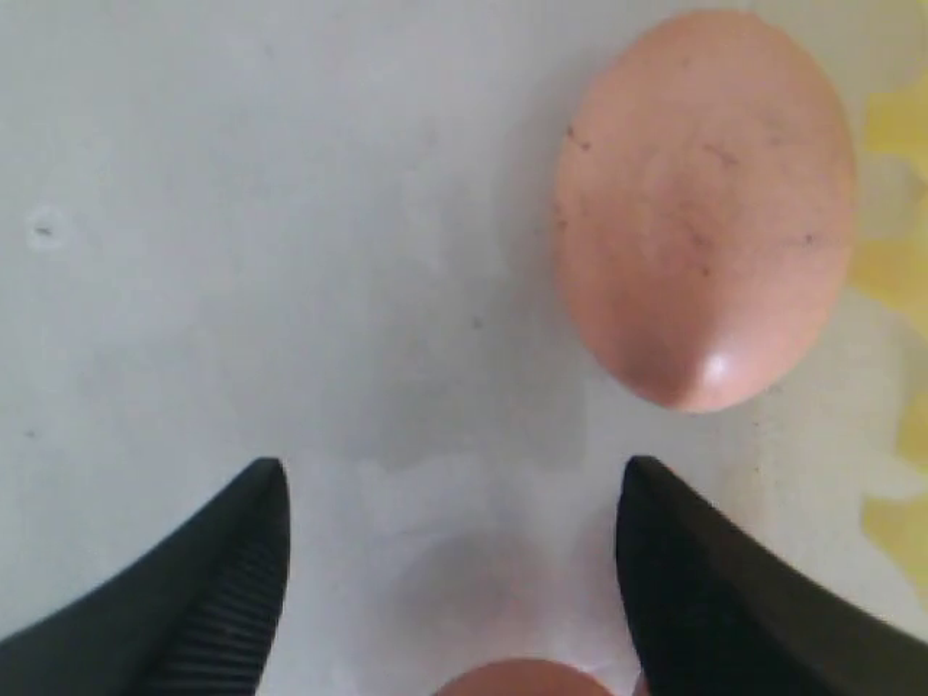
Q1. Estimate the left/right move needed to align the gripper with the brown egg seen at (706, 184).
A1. It comes to 34 millimeters right.

